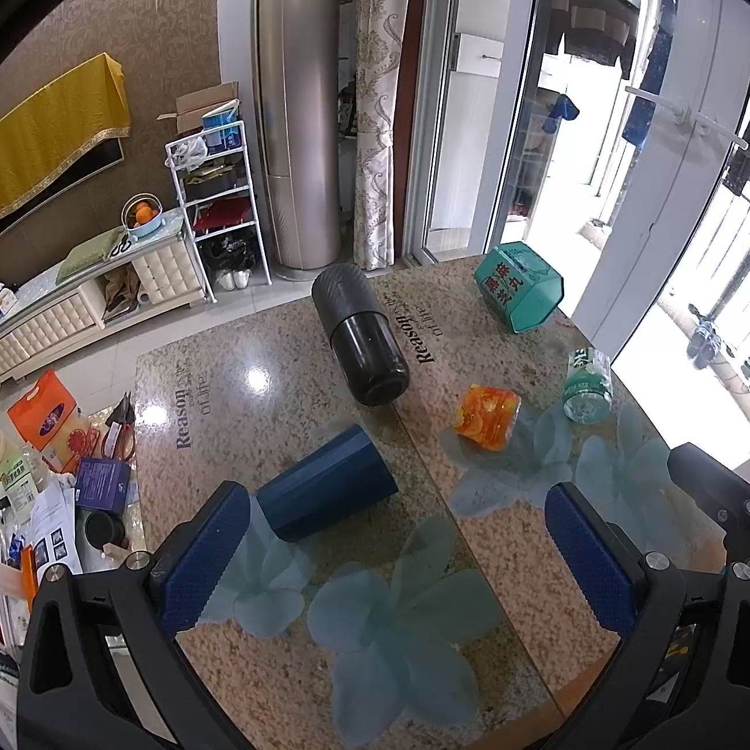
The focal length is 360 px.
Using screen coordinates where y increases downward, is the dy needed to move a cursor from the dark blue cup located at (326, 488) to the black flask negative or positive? Negative
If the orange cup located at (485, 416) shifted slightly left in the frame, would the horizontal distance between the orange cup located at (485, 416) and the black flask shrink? Yes
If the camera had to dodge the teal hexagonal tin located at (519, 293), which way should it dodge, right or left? Left
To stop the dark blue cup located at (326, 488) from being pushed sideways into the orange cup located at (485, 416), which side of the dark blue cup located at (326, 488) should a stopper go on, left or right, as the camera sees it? Right
